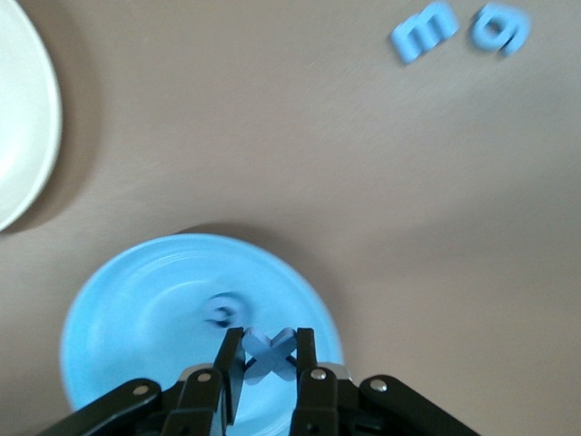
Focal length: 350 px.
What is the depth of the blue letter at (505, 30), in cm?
22.7
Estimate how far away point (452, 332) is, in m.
0.265
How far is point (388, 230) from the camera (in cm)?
25.5
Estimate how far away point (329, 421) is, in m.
0.088
